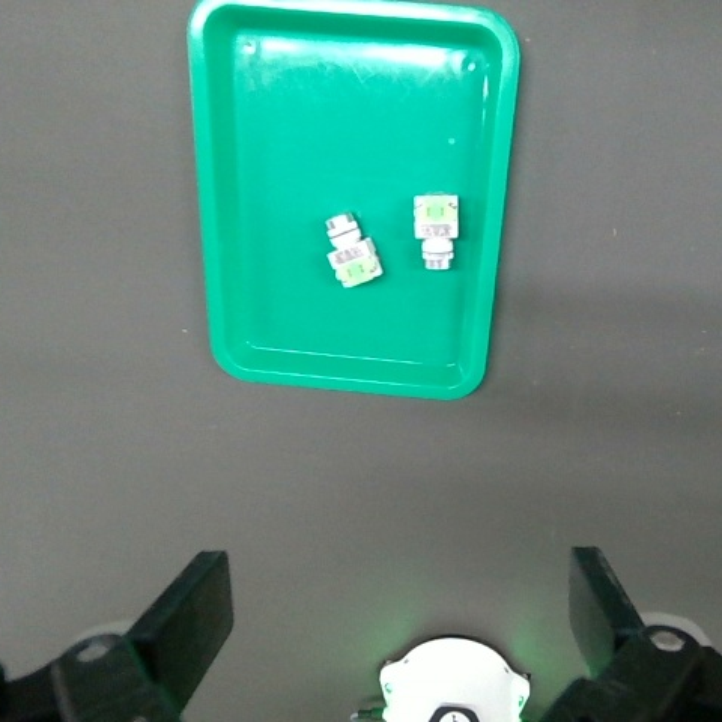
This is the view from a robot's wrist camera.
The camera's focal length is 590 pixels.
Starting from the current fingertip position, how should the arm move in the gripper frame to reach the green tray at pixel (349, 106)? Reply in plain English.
Roughly 6.7 cm left, 25.5 cm up and 35.5 cm forward.

